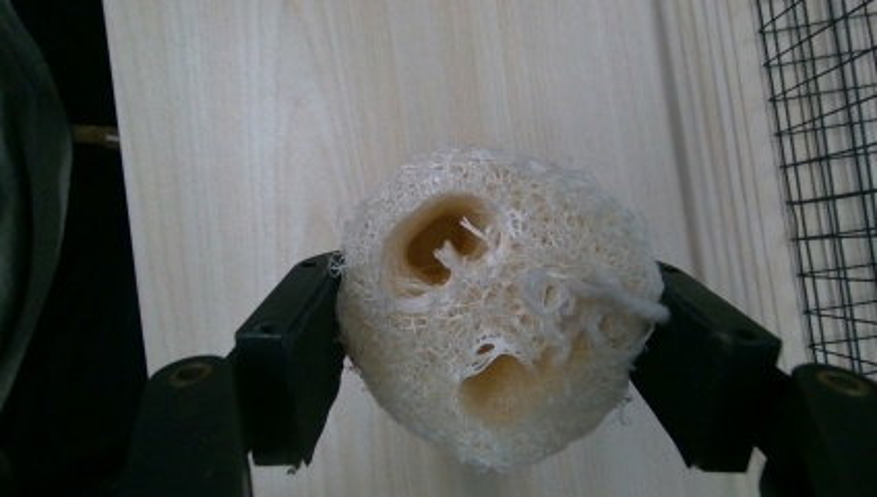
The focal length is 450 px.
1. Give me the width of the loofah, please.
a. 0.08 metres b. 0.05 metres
b
